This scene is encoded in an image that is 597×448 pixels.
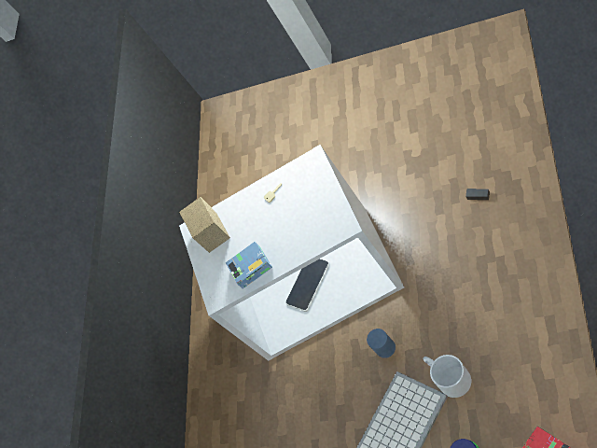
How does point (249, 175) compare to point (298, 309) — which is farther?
point (249, 175)

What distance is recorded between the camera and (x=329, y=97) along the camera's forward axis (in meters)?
2.40

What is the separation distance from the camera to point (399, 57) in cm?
236.5

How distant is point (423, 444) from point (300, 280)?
517mm

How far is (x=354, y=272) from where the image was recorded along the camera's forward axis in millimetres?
2092

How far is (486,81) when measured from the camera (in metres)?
2.21

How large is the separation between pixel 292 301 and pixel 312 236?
13.12 inches

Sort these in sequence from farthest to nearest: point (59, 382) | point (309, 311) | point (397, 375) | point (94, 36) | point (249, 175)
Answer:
point (94, 36)
point (59, 382)
point (249, 175)
point (309, 311)
point (397, 375)

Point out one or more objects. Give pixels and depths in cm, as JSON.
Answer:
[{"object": "cylinder", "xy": [381, 343], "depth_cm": 192.3}, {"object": "mug", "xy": [450, 375], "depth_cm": 189.1}]

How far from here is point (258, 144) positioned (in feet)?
7.96

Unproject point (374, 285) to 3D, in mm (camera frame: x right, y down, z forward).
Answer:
(184, 148, 2054)

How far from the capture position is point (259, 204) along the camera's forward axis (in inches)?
75.78

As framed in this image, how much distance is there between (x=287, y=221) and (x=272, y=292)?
0.34 m

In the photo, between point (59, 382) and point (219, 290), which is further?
point (59, 382)

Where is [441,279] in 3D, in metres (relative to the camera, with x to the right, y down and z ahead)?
(0.339, 0.132, 2.009)

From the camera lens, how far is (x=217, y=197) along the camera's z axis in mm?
2395

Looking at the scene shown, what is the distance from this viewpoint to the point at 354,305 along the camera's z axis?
6.729 feet

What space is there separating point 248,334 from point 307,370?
0.17 metres
